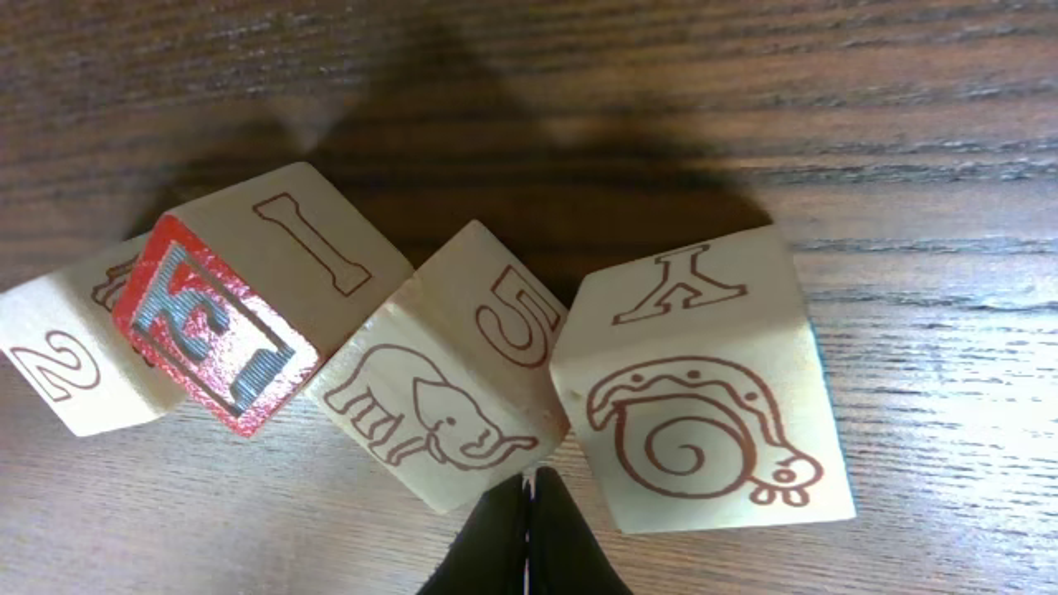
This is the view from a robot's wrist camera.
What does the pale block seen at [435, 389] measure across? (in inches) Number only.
1.5

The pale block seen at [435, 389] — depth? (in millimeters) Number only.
76

